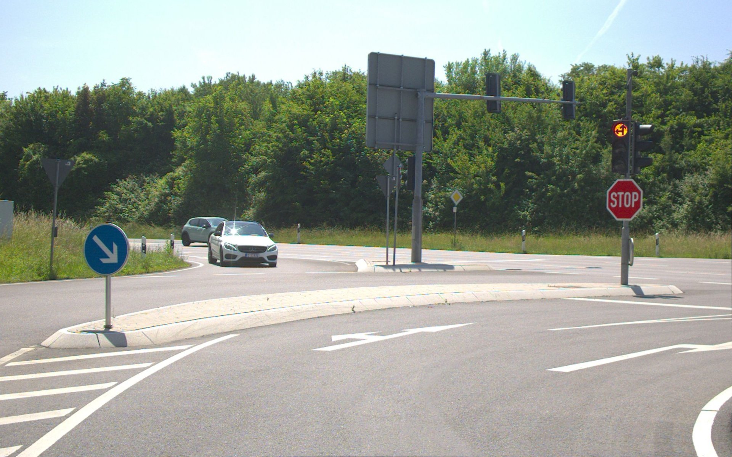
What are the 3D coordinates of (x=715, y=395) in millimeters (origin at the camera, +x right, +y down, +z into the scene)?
(2981, 1444, 11056)

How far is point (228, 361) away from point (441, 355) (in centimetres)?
229

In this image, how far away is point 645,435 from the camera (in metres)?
8.97

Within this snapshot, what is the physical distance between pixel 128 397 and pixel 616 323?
10.1m

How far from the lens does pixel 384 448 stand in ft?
27.2

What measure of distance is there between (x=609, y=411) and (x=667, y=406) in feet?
2.08

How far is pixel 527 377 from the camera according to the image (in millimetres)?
12048

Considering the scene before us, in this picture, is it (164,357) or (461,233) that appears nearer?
(164,357)

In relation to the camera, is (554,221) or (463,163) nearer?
(554,221)

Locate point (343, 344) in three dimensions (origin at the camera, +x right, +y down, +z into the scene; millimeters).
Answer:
(-236, 1398, 15179)

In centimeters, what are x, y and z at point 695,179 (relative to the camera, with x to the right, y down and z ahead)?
(1845, -243, 7262)

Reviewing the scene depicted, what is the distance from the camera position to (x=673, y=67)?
259 ft

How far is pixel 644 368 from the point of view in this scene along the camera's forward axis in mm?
12989

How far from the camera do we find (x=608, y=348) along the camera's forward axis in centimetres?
1499

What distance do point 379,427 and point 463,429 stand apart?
583mm

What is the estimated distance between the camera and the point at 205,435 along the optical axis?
871 cm

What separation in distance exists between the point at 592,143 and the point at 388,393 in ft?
211

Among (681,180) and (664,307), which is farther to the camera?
(681,180)

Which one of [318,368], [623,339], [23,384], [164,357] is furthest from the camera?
[623,339]

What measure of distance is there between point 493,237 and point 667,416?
182 feet

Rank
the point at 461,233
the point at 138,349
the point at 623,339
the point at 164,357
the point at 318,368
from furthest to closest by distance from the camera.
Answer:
1. the point at 461,233
2. the point at 623,339
3. the point at 138,349
4. the point at 164,357
5. the point at 318,368

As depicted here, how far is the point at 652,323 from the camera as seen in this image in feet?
62.1

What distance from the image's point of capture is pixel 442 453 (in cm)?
815
